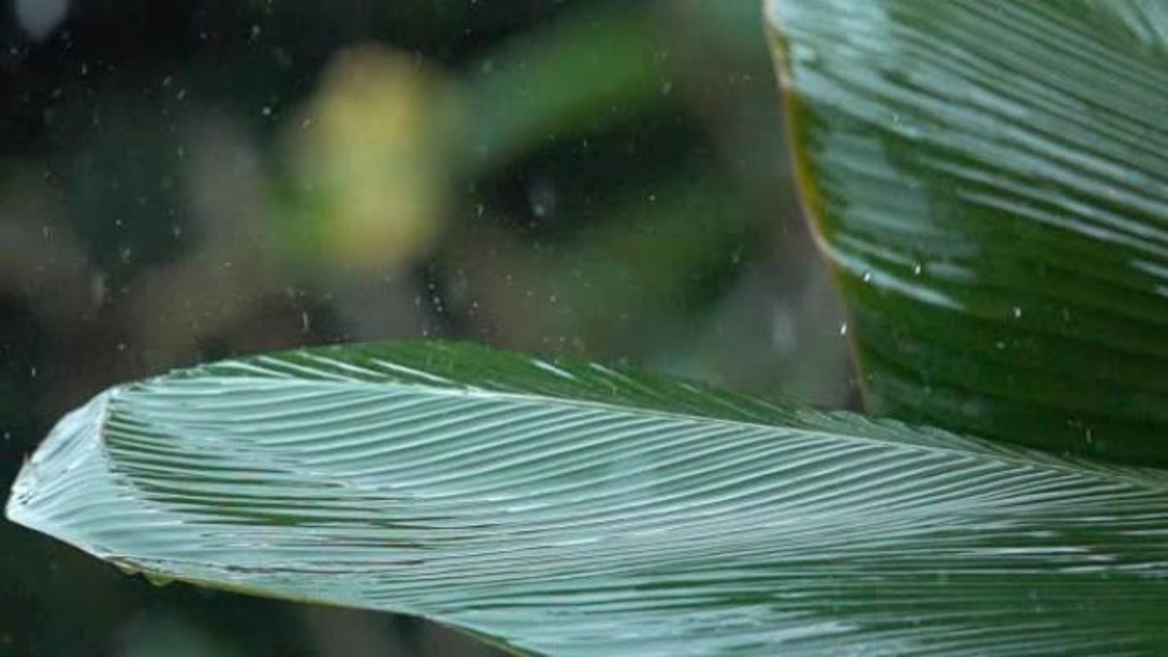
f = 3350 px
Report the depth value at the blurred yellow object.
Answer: 6.8 ft
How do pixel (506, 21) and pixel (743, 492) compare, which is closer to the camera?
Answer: pixel (743, 492)
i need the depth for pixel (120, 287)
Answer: 7.4 ft
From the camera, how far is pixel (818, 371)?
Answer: 6.6 ft
